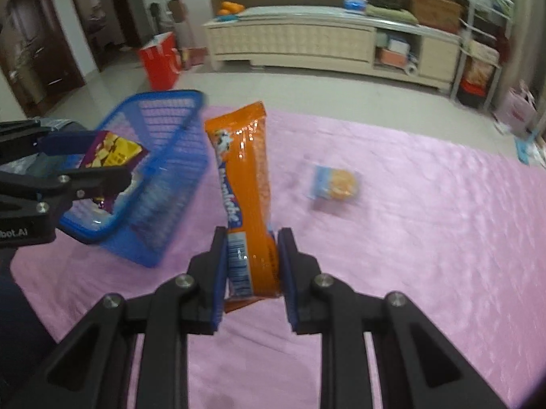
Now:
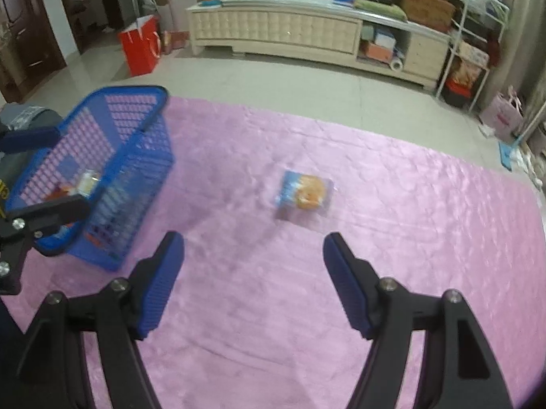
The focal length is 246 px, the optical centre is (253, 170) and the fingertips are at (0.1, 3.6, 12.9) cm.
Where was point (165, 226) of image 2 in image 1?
[202, 223]
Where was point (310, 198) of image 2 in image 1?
[342, 189]
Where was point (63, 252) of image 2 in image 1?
[103, 245]
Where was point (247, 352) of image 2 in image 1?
[288, 338]
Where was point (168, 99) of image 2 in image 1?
[204, 100]
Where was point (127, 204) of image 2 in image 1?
[165, 203]
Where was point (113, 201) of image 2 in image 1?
[151, 200]
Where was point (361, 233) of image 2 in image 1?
[392, 221]
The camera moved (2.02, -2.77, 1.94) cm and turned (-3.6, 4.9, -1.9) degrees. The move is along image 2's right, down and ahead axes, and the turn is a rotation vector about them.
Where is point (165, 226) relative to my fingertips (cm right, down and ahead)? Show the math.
Same point in image 1: (202, 223)
Lens distortion: too large to triangulate
Estimated depth ≈ 32.2 cm
Right of the camera ≈ -12.3 cm
Down from the camera ≈ 7.8 cm
From the fingertips = (right, down, depth) − fingertips = (-12.3, 7.8, 32.2) − (0.1, 3.6, 12.9) = (-12.4, 4.2, 19.3) cm
Would the fingertips close on that exact spot? no
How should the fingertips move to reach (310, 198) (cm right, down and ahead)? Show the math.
Same point in image 1: (342, 189)
Lens distortion: small
Corrected for the turn = (342, 189) rotated by (3.6, -4.9, 1.9) degrees = (318, 176)
Disparity in y = 176 − 198 = -22 px
Pixels from centre = 176 − 170 = 6 px
Depth = (focal length × move down − pixels from centre × move ahead) ÷ disparity = (246 × (-2.77) − 6 × 1.94) ÷ (-22) = (-681.42 − 11.64) ÷ (-22) = -693.06 ÷ (-22) = 31.5 cm
Right of the camera = (x − centre x) × depth ÷ focal length = (310 − 253) × 31.5 ÷ 246 = 7.3 cm
Down from the camera = (y − centre y) × depth ÷ focal length = (198 − 170) × 31.5 ÷ 246 = 3.6 cm
From the fingertips = (right, down, depth) − fingertips = (7.3, 3.6, 31.5) − (0.1, 3.6, 12.9) = (7.2, 0.0, 18.6) cm
Would the fingertips close on that exact spot? no
